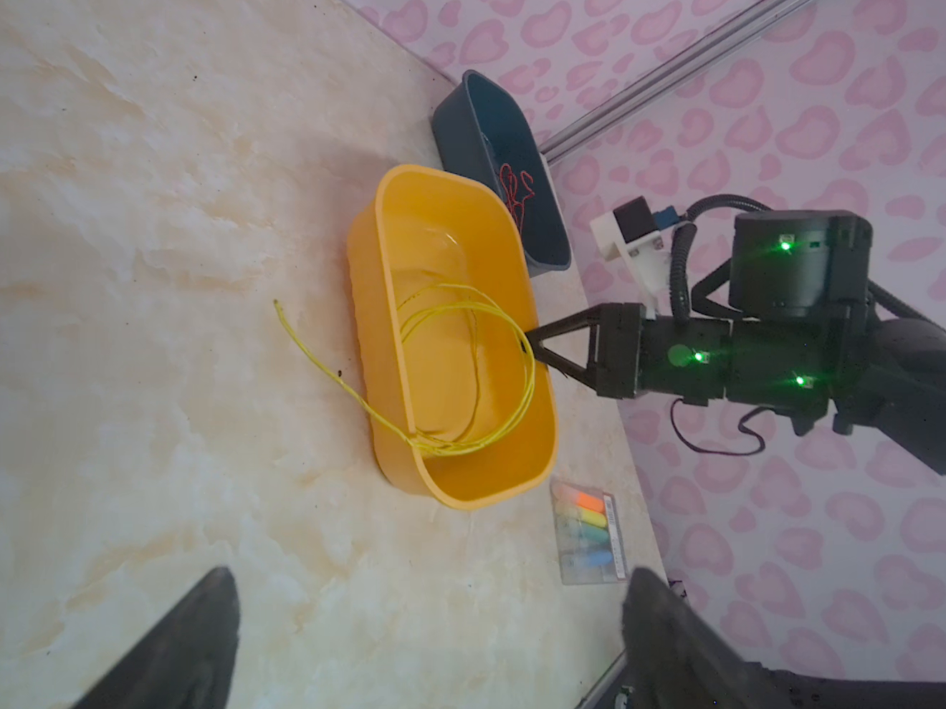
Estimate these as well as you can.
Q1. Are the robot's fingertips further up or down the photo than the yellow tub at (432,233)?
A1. down

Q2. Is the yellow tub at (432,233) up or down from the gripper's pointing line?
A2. down

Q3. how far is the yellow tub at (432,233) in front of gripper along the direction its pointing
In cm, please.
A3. 39.5

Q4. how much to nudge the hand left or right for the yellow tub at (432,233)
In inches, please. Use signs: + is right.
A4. +0.4

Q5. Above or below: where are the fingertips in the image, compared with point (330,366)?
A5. below

